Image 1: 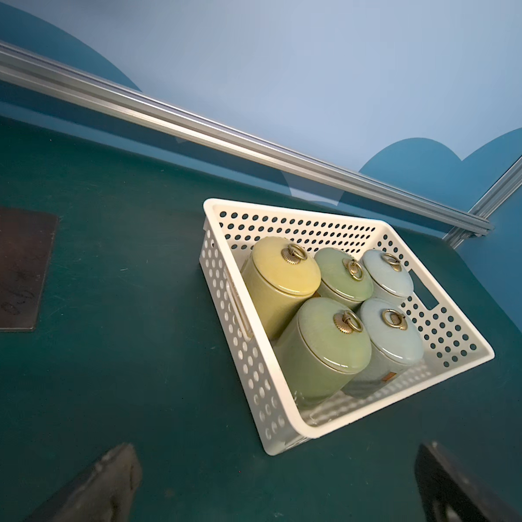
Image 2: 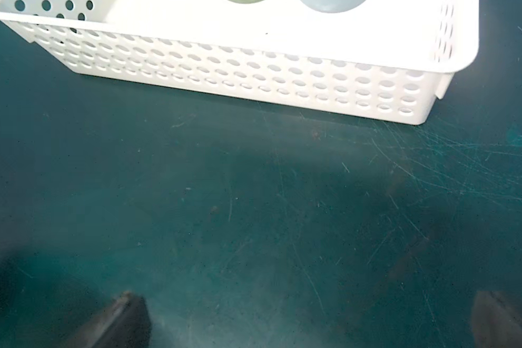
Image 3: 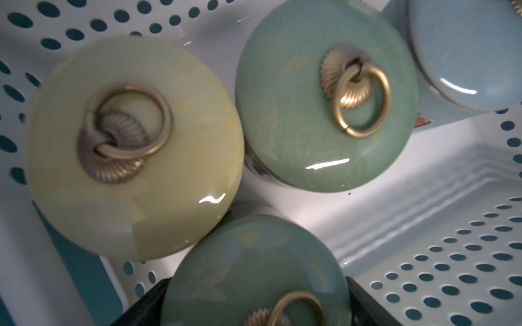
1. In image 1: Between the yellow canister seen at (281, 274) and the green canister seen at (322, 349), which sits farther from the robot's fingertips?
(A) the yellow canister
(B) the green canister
A
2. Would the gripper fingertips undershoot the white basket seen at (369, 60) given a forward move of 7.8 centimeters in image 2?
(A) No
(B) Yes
B
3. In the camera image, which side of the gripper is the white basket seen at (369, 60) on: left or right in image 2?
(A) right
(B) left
A
